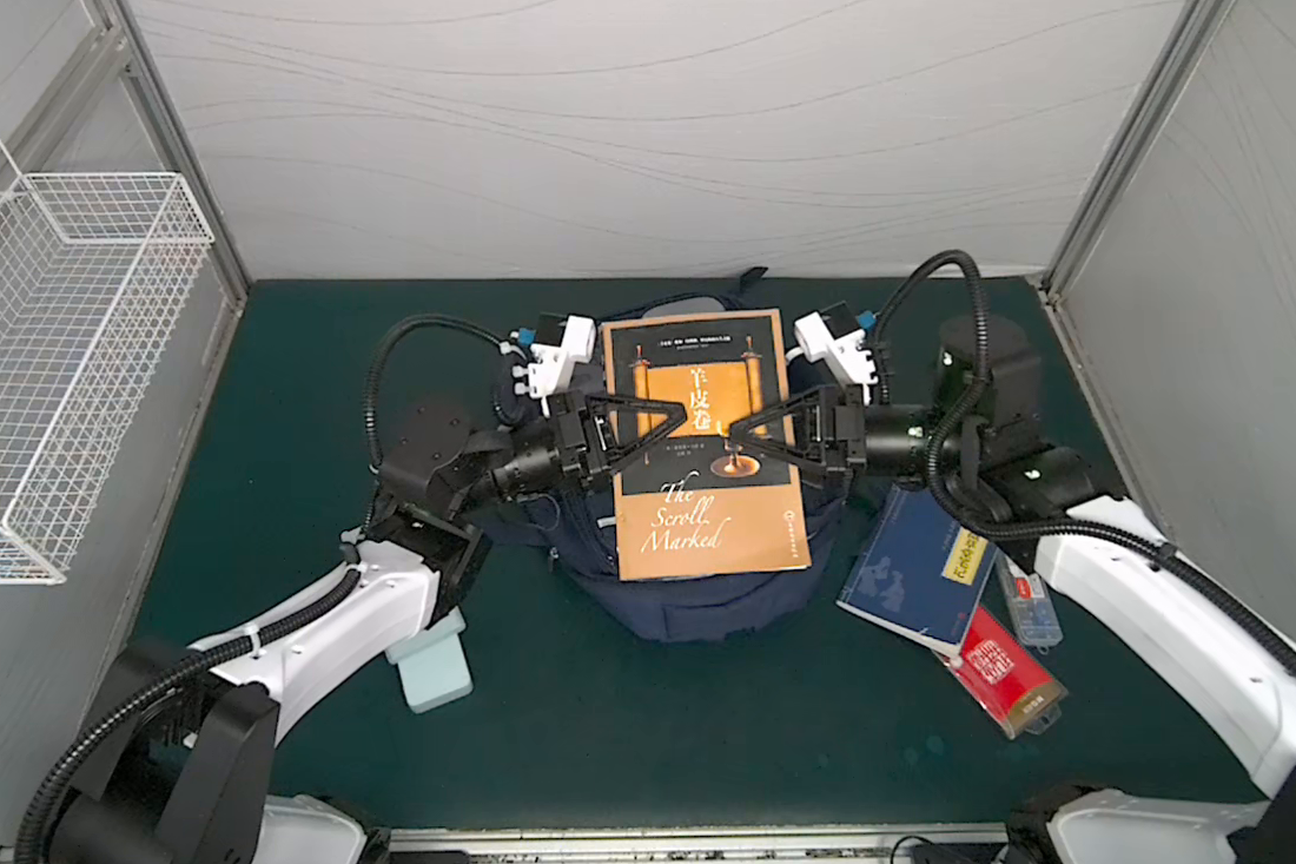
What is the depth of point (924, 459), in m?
0.65
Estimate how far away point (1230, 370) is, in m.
0.82
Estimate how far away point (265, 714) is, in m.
0.44
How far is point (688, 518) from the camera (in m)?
0.66
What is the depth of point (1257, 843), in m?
0.45
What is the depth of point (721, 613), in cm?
87.0
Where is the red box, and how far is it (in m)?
(1009, 680), 0.880 m
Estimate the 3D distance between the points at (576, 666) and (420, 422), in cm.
40.8
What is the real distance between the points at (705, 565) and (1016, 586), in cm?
46.7
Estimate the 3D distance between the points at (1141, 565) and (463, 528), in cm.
45.2
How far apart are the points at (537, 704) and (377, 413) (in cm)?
41.5
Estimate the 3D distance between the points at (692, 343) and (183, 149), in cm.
74.4
